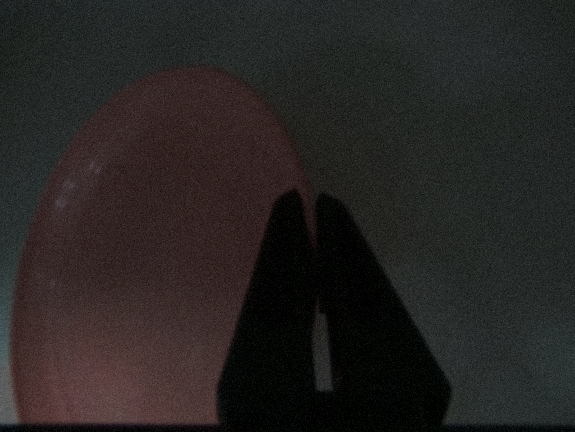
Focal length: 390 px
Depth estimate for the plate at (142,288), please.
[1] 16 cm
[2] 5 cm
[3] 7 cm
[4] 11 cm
1
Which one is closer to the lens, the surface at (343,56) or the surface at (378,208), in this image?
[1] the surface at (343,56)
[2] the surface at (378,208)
2
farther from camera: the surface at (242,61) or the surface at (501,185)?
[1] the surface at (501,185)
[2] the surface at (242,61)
2
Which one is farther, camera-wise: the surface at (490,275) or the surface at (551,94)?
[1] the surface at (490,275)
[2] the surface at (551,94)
2
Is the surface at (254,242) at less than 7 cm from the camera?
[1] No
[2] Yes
1
